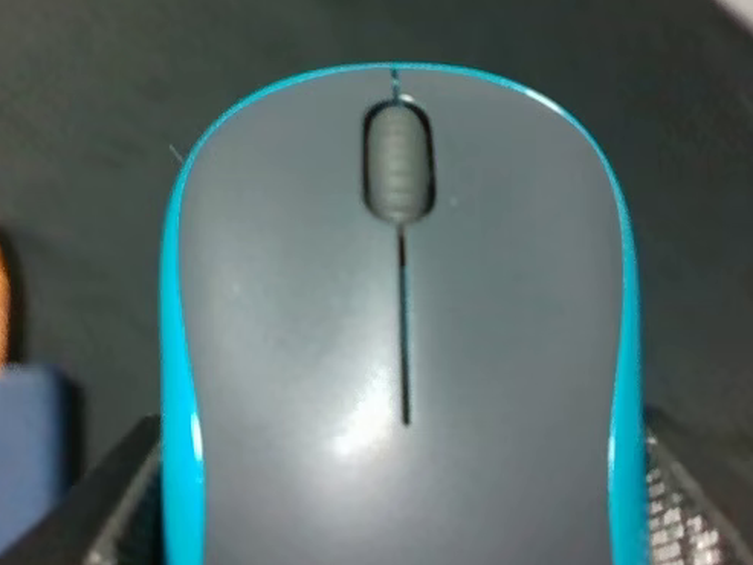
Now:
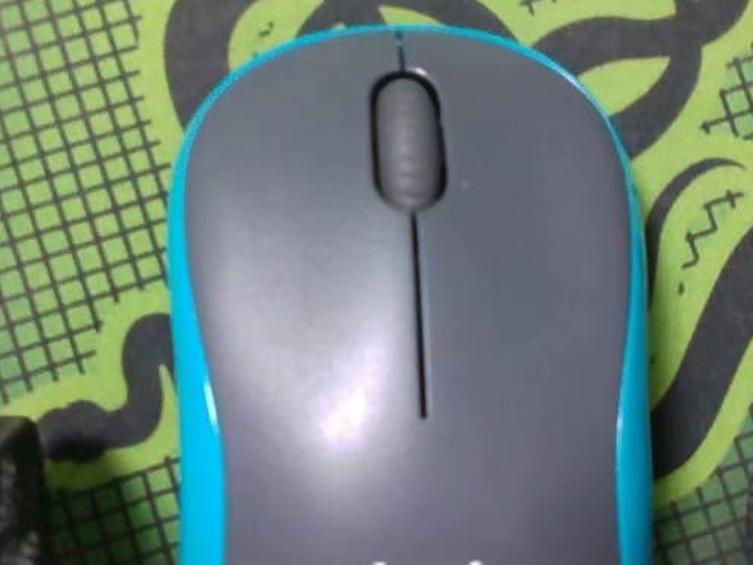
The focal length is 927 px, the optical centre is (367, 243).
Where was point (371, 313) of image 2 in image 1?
moved
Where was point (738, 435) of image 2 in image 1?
out of view
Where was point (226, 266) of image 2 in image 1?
moved
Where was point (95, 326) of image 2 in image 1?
out of view
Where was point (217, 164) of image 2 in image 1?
moved
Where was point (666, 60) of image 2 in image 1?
out of view
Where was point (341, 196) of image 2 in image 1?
moved
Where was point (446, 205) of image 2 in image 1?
moved
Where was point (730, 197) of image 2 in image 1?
out of view
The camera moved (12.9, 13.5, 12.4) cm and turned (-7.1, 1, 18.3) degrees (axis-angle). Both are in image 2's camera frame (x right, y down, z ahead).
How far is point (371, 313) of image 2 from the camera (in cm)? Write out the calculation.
Match in image 1: it moved, so can't triangulate
Depth ~ 9.9 cm
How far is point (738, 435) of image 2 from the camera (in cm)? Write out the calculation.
Match in image 1: out of view, so can't triangulate
Depth ~ 13.1 cm
